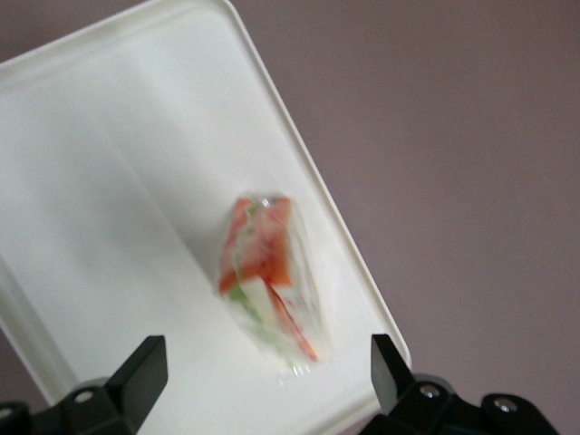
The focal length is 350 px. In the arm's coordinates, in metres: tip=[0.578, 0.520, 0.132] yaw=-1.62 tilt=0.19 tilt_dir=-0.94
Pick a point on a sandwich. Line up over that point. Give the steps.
Sandwich: at (267, 281)
Going straight down, the gripper lands at: (264, 300)
Offset right in the image ≈ 0.002 m
Offset up in the image ≈ 0.013 m
Image right, in the arm's axes = (cos(yaw), sin(yaw)) = (cos(-1.62), sin(-1.62)) = (-0.049, -0.999)
Image up, in the arm's axes = (-sin(yaw), cos(yaw)) = (0.999, -0.049)
Move = offset right × image right + offset up × image up = 0.002 × (-0.049, -0.999) + 0.013 × (0.999, -0.049) = (0.013, -0.003) m
Target = tip + move = (0.578, 0.520) + (0.013, -0.003) = (0.591, 0.517) m
Length of the move = √(0.013² + (-0.003)²) = 0.013 m
Lined up before the move (within 0.02 m)? 0.013 < 0.02, so yes
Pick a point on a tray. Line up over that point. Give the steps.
Tray: at (109, 180)
Going straight down, the gripper lands at: (264, 300)
Offset right in the image ≈ -0.116 m
Offset up in the image ≈ 0.083 m
Image right, in the arm's axes = (cos(yaw), sin(yaw)) = (cos(-1.62), sin(-1.62)) = (-0.049, -0.999)
Image up, in the arm's axes = (-sin(yaw), cos(yaw)) = (0.999, -0.049)
Move = offset right × image right + offset up × image up = -0.116 × (-0.049, -0.999) + 0.083 × (0.999, -0.049) = (0.089, 0.112) m
Target = tip + move = (0.578, 0.520) + (0.089, 0.112) = (0.667, 0.632) m
Length of the move = √(0.089² + 0.112²) = 0.143 m
Lined up before the move (within 0.02 m)? 0.143 ≥ 0.02, so no
